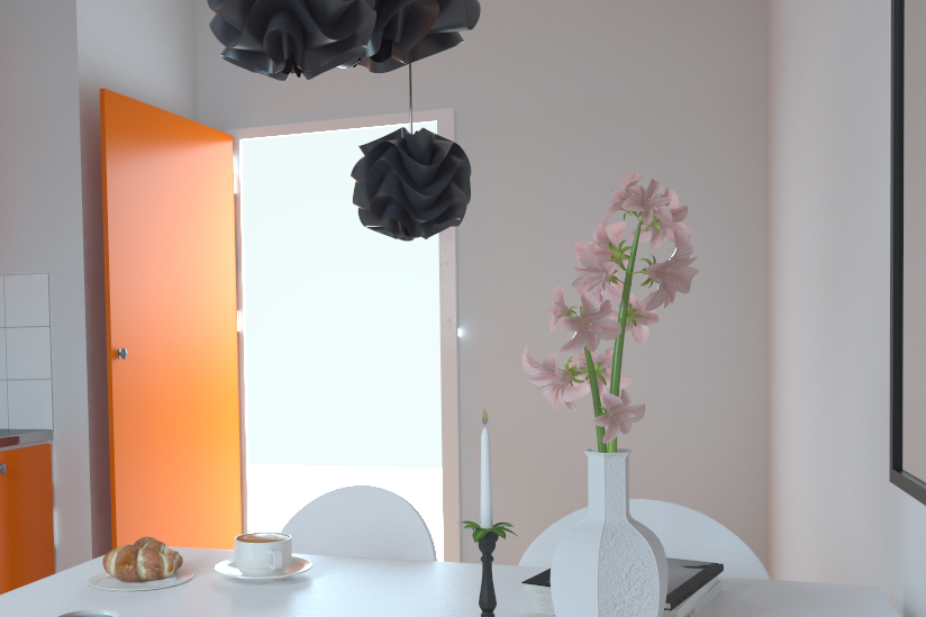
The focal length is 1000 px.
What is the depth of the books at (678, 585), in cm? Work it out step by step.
Edge pixels: (523, 581), (710, 581)
Real size ≈ 27.0 cm
Size in the image = 710 - 523 = 187 px
Distance = focal length × real size / size in the image = 1000 × 27.0 / 187 = 144.4 cm
